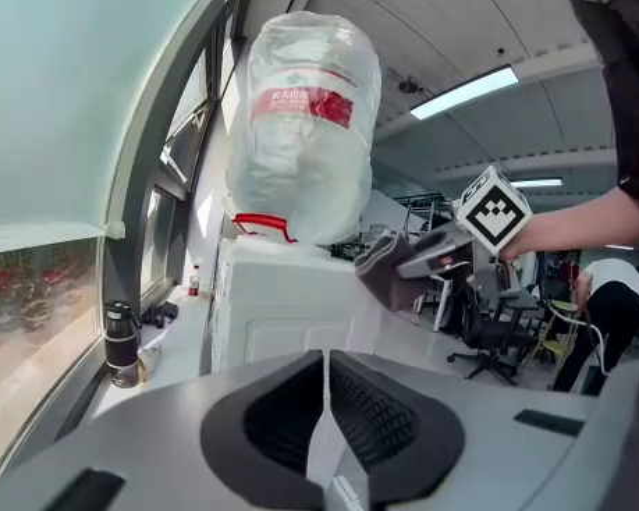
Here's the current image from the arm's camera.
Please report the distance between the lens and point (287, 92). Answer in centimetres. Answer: About 29.0 centimetres.
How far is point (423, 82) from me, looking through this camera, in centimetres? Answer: About 179.2 centimetres.
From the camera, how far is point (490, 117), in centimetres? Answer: About 191.2 centimetres.
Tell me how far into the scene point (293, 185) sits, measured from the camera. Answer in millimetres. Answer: About 310 millimetres.
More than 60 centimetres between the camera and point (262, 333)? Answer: No.
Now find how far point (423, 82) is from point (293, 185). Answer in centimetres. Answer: About 264.8 centimetres.
